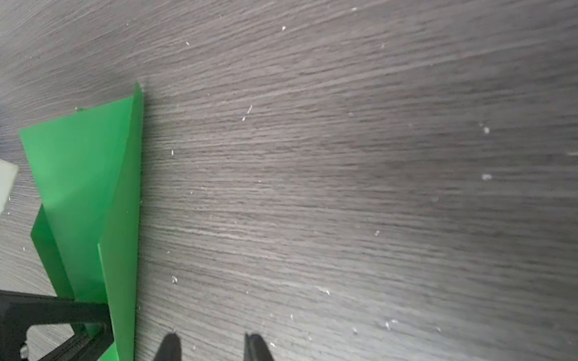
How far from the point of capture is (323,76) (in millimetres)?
156

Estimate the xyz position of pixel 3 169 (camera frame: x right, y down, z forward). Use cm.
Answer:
(-15.4, -0.5, 15.9)

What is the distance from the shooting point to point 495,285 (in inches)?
5.09

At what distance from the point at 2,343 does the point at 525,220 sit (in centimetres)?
21.4

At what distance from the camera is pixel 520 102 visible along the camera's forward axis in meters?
0.126

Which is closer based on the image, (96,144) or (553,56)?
(553,56)

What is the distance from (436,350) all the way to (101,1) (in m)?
0.295

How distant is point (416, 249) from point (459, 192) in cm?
2.4

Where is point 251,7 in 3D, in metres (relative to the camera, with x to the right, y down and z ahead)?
(-0.021, -0.085, 0.175)

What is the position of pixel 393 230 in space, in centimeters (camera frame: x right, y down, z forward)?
(3.7, 1.7, 14.3)

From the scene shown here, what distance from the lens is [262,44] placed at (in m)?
0.172

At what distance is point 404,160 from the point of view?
0.463 feet

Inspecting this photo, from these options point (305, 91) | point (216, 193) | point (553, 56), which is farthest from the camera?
point (216, 193)

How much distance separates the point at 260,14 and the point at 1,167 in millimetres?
158

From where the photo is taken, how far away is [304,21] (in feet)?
0.527

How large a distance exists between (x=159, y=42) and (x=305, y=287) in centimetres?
16.4

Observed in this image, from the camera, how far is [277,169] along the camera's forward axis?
6.56 inches

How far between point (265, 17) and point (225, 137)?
0.201 feet

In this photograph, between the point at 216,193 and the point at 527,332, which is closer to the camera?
the point at 527,332

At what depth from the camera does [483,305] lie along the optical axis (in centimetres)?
13.1

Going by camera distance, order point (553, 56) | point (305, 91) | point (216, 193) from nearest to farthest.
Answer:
1. point (553, 56)
2. point (305, 91)
3. point (216, 193)

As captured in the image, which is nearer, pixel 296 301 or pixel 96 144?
pixel 296 301

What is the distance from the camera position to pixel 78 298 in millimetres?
199
